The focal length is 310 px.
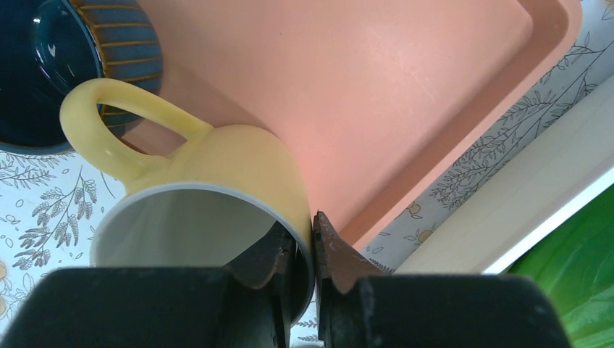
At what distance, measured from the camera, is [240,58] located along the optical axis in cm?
18.2

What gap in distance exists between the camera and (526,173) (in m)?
0.199

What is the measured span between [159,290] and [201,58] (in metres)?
0.175

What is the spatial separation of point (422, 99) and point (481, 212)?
87mm

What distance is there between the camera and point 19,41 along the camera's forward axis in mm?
155

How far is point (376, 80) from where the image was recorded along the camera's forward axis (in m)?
0.191

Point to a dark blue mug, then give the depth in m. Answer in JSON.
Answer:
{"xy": [43, 58], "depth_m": 0.166}

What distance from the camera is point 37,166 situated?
218 mm

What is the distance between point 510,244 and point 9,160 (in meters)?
0.326

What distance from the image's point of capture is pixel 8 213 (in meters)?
0.232

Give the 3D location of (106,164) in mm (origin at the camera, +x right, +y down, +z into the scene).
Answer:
(-65, -4, 100)

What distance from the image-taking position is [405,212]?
0.248m

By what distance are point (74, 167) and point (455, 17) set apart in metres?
0.270

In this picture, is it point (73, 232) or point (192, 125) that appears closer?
point (192, 125)

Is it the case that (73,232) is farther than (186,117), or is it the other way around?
(73,232)

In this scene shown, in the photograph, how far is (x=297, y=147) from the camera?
0.206m

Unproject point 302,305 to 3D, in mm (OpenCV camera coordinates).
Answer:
(-2, 47, 114)
